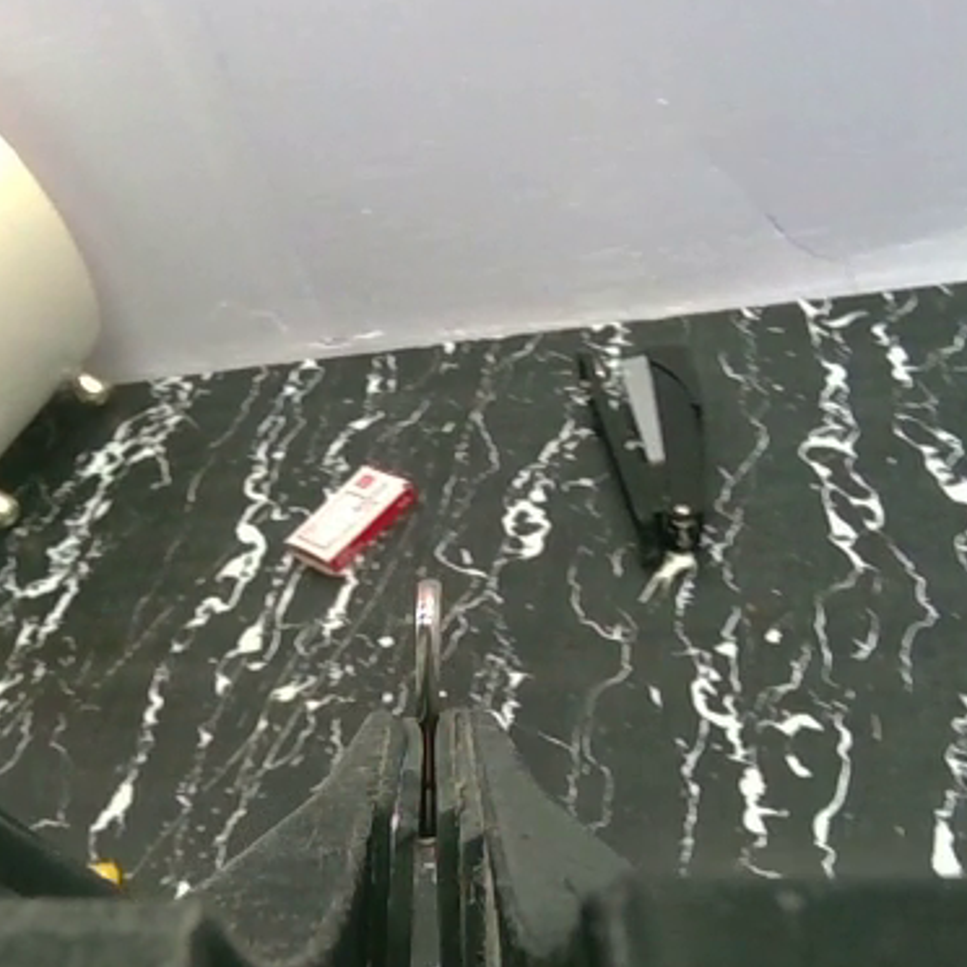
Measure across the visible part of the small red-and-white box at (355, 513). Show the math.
True span ≈ 7.2 cm
Edges: (305, 562), (396, 476)
Span in pixels = √((396 − 305)² + (562 − 476)²) = 125 px
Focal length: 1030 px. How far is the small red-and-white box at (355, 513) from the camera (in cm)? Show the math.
Depth = focal length × true span ÷ span in pixels = 1030 × 7.2 ÷ 125 = 59.3 cm
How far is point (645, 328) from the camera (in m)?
0.637
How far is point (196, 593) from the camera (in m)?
0.590
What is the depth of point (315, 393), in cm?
69.2
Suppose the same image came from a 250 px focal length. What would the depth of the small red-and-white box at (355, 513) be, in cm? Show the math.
Depth = focal length × true span ÷ span in pixels = 250 × 7.2 ÷ 125 = 14.4 cm
